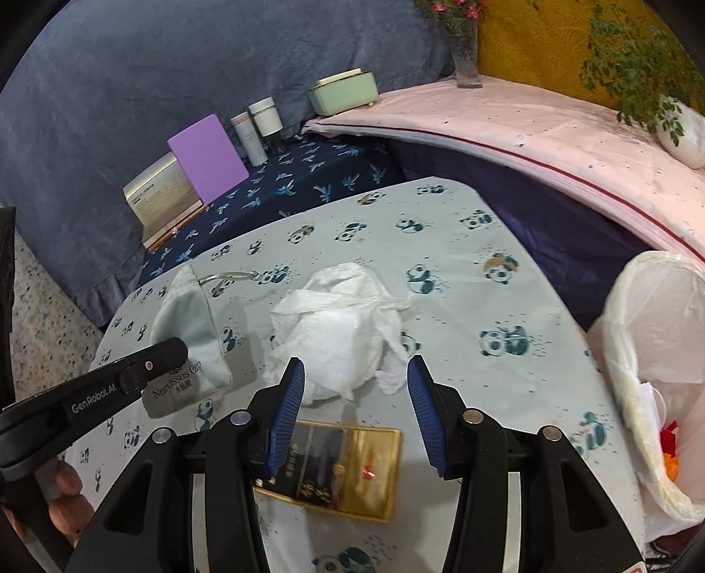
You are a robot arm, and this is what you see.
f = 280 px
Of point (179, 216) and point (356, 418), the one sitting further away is point (179, 216).
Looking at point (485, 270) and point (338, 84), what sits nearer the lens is point (485, 270).
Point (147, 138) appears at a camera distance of 593 mm.
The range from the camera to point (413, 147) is 633 mm.
